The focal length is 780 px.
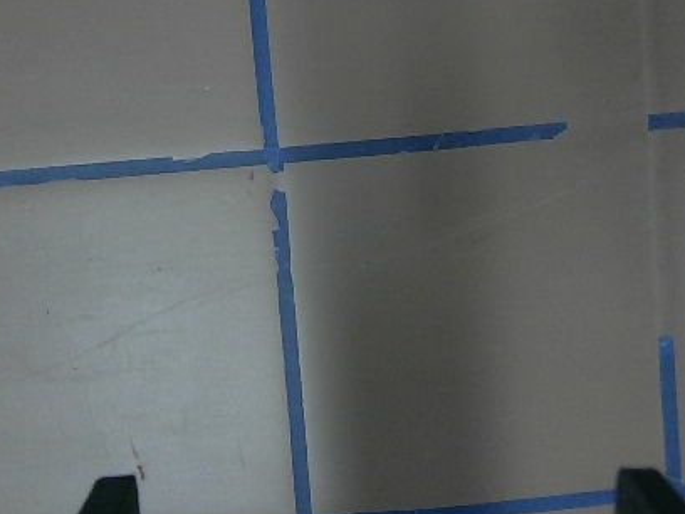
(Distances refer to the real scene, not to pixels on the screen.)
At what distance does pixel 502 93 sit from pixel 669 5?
116 mm

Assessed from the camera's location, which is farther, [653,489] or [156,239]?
[156,239]

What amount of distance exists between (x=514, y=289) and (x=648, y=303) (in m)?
0.086

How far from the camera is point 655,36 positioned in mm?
485

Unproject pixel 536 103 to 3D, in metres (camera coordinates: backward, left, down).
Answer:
(-0.487, -0.121, -0.096)

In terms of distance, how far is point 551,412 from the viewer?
1.679 ft

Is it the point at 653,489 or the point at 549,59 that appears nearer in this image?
the point at 653,489

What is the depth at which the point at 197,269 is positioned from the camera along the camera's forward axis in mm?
489

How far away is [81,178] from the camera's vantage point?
0.479 metres

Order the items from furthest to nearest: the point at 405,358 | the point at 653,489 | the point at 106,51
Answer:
the point at 405,358 → the point at 106,51 → the point at 653,489

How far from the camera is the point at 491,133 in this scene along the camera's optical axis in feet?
1.600

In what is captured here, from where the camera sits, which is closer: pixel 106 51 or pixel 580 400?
pixel 106 51

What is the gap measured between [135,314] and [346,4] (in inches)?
9.27

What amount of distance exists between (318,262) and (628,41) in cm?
23.8

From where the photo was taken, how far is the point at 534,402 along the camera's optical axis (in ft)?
1.674

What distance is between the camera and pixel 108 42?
46.9cm

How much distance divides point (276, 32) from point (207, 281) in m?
0.161

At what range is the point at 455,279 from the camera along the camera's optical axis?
0.498m

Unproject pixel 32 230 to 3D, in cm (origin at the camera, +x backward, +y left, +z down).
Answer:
(-48.1, 19.4, -1.6)

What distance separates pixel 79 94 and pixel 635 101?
1.136 ft

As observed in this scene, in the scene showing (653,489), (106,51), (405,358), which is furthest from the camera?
(405,358)

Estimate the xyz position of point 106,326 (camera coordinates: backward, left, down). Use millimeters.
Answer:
(-491, 149, 44)

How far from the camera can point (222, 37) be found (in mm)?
472
